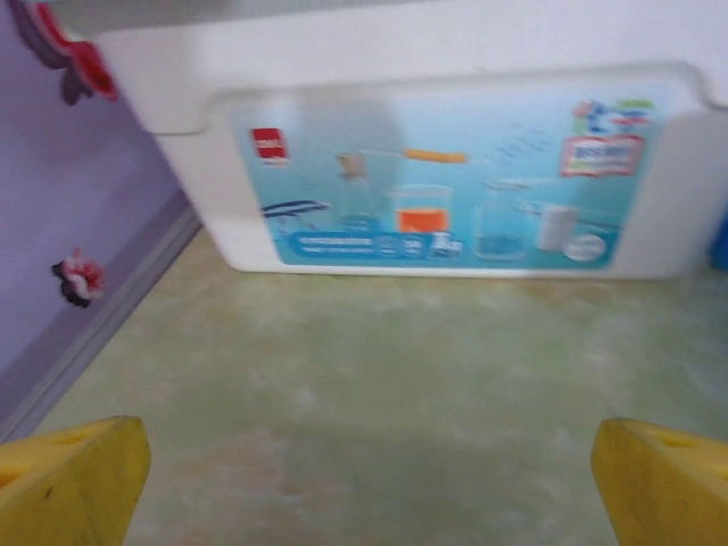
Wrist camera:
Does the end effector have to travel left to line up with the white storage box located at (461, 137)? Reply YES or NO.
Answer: NO
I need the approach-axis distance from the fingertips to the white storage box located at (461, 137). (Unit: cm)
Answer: 12.7
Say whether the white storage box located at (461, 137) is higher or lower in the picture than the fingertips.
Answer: higher
